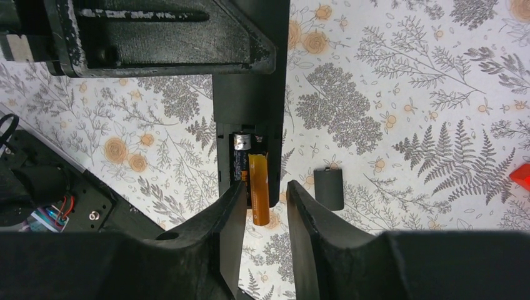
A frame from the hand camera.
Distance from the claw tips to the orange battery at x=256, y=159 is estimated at 16 millimeters.
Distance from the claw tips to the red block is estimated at 362 millimeters.
